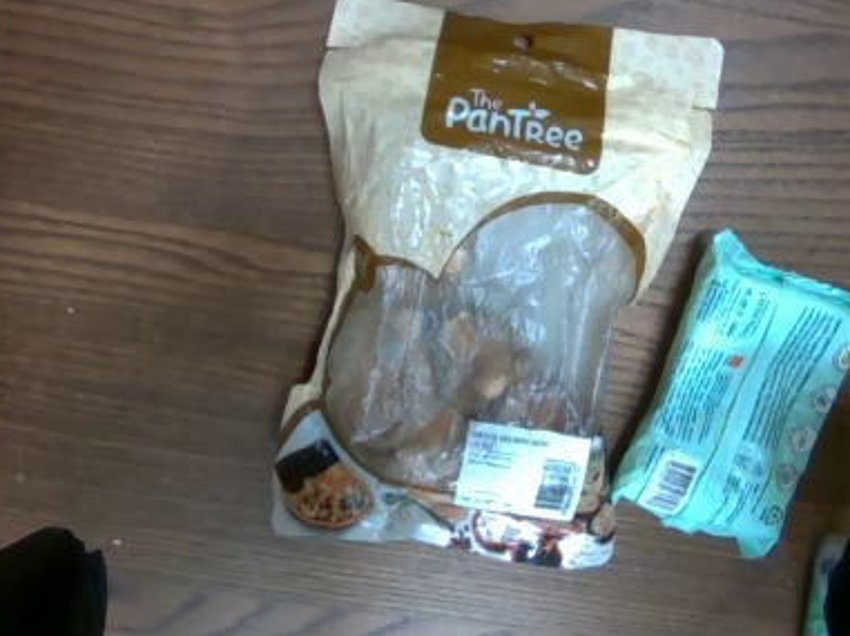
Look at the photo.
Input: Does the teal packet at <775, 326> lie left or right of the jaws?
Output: From what I can see, right.
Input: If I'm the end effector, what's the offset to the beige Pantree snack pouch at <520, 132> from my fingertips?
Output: 0.03 m right, 0.01 m up and 0.21 m forward from the fingertips.
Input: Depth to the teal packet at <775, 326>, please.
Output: 0.29 m, roughly.
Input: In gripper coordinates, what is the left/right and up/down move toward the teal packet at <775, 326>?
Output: To line the gripper up with the teal packet at <775, 326> in its own frame, it should move 0.13 m right and 0.06 m down.
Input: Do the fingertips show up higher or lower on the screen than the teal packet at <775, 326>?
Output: The fingertips are lower in the photo.
